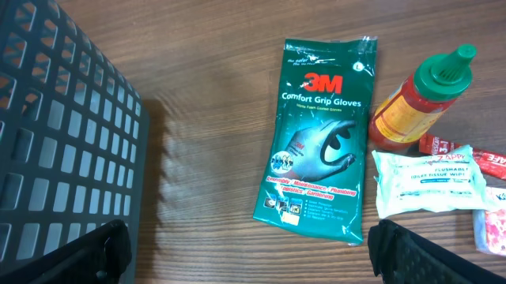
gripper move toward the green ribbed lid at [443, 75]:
15.8 centimetres to the right, 3.0 centimetres up, 14.3 centimetres forward
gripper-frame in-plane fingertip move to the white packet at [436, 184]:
21.3 centimetres to the right, 10.2 centimetres down
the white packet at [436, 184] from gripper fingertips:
29.4 centimetres
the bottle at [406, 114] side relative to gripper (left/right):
right
